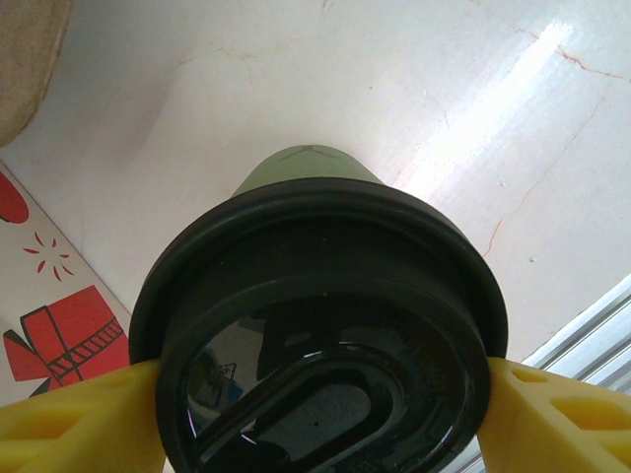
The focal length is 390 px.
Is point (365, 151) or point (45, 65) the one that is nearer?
point (45, 65)

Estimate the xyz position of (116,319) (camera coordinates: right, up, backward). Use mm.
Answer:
(-103, -43, -199)

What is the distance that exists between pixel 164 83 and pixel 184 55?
0.59 inches

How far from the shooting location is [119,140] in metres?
0.174

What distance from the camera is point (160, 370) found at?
2.98 inches

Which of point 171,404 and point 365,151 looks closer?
point 171,404

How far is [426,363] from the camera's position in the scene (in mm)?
78

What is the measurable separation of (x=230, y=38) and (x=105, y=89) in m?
0.058

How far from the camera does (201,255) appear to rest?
0.082m

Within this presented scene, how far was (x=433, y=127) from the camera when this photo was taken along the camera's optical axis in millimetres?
177

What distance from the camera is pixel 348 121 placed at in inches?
6.86

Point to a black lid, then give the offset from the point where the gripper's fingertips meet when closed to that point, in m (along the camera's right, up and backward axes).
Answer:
(320, 325), offset (-0.001, 0.018, 0.019)

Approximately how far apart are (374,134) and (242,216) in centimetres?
11.5

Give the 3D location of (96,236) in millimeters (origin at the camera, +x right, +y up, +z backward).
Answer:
(-111, 0, -194)

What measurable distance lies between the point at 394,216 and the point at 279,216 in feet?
0.077

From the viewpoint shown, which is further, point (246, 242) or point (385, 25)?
point (385, 25)

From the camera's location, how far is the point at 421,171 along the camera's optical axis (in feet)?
0.609

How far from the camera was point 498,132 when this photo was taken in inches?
7.05
